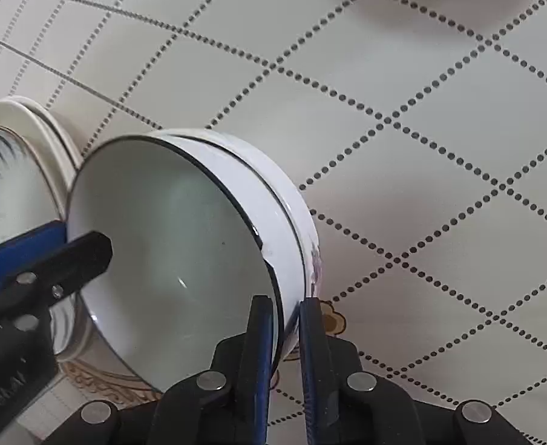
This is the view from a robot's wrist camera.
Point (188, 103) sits 19.4 cm from the camera.
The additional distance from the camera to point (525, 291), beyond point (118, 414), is 8.4 cm.
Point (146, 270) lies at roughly 16.3 cm from the camera.
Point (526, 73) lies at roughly 13.1 cm from the camera.
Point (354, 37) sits 15.6 cm from the camera.
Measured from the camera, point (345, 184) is 17.5 cm away.
